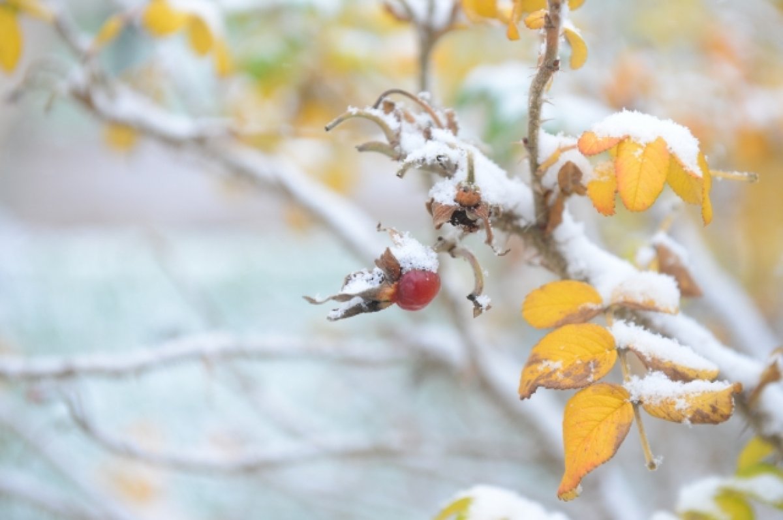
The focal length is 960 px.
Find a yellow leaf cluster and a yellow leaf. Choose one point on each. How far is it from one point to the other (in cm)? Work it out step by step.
Yellow leaf cluster: at (644, 175), depth ≈ 26.4 cm
Yellow leaf: at (592, 431), depth ≈ 26.3 cm
Offset in the image plane ≈ 7.2 cm
Depth offset = 26.4 - 26.3 = 0.1 cm
Distance = sqrt(offset in the image plane^2 + depth offset^2) = sqrt(7.2^2 + 0.1^2) = 7.2 cm
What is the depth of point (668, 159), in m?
0.264
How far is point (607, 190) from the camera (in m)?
0.271
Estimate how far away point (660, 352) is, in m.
0.276
